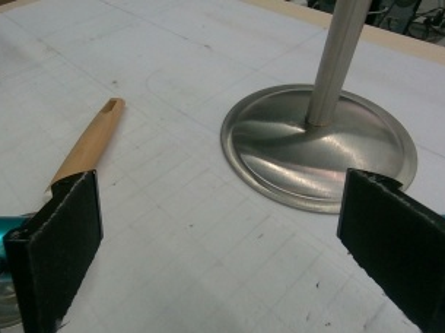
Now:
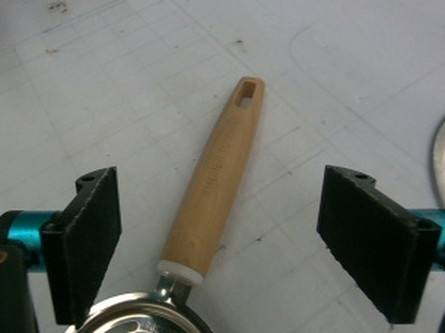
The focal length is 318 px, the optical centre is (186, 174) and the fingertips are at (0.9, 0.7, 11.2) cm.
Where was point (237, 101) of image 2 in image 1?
[103, 110]
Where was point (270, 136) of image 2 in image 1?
[127, 129]
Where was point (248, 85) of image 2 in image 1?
[112, 102]
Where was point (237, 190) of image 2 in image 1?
[99, 157]
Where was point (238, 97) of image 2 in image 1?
[105, 108]
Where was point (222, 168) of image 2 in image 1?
[87, 144]
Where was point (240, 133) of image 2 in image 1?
[100, 127]
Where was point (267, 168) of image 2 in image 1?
[123, 146]
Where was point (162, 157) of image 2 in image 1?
[56, 149]
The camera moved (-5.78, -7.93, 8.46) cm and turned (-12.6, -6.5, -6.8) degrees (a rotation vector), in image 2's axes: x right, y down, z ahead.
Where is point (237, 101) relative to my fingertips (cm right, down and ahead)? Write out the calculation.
Same point in image 1: (103, 110)
Lens distortion: small
Corrected for the turn = (103, 110) rotated by (12.6, 6.5, 6.8) degrees = (149, 27)
Shift in x = 149 − 237 = -88 px
Pixels from centre = 149 − 186 = -37 px
Depth = (focal length × move right − pixels from centre × move ahead) / shift = (318 × (-5.78) − (-37) × 8.46) / (-88) = (-1838.04 − (-313.02)) / (-88) = -1525.02 / (-88) = 17.3 cm
Right of the camera = (x − centre x) × depth / focal length = (237 − 186) × 17.3 / 318 = 2.8 cm
Down from the camera = (y − centre y) × depth / focal length = (101 − 174) × 17.3 / 318 = -4.0 cm
Offset = (right, down, depth) − fingertips = (2.8, -4.0, 17.3) − (0.9, 0.7, 11.2) = (1.9, -4.7, 6.1) cm
Between the fingers? no
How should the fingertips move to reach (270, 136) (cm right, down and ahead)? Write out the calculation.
Same point in image 1: (127, 129)
Lens distortion: small
Corrected for the turn = (127, 129) rotated by (12.6, 6.5, 6.8) degrees = (172, 50)
Shift in x = 172 − 270 = -98 px
Pixels from centre = 172 − 186 = -14 px
Depth = (focal length × move right − pixels from centre × move ahead) / shift = (318 × (-5.78) − (-14) × 8.46) / (-98) = (-1838.04 − (-118.44)) / (-98) = -1719.6 / (-98) = 17.5 cm
Right of the camera = (x − centre x) × depth / focal length = (270 − 186) × 17.5 / 318 = 4.6 cm
Down from the camera = (y − centre y) × depth / focal length = (136 − 174) × 17.5 / 318 = -2.1 cm
Offset = (right, down, depth) − fingertips = (4.6, -2.1, 17.5) − (0.9, 0.7, 11.2) = (3.7, -2.8, 6.3) cm
Between the fingers? no
